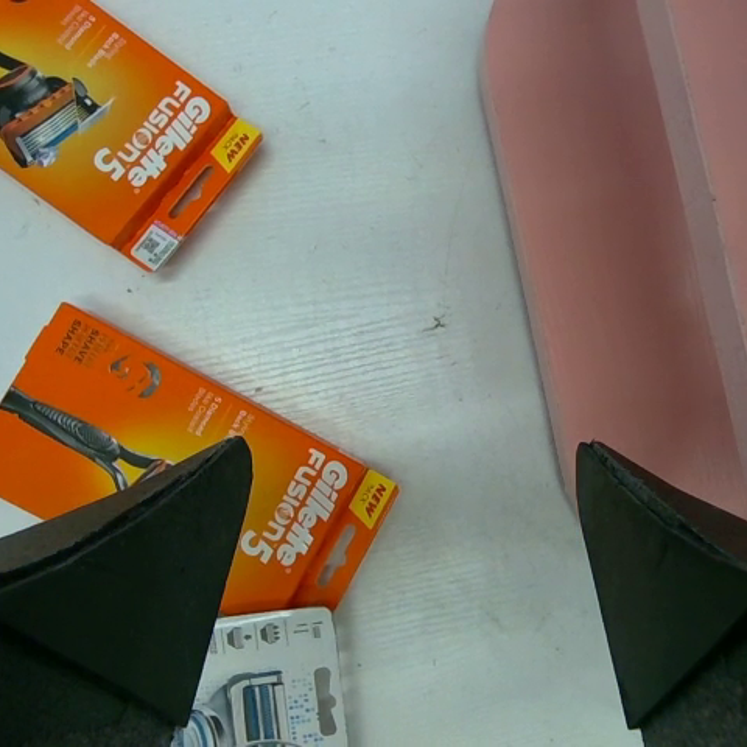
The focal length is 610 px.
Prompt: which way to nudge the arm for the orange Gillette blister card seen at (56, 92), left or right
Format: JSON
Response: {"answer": "left"}

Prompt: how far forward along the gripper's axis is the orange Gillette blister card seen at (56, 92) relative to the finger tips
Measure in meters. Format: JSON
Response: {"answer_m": 0.229}

